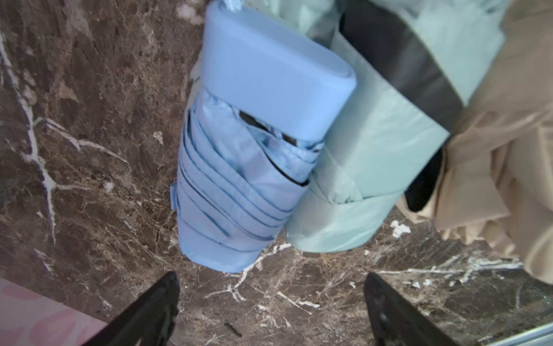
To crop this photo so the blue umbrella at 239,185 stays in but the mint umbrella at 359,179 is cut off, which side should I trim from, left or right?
right
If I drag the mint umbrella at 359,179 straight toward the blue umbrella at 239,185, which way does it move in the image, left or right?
left
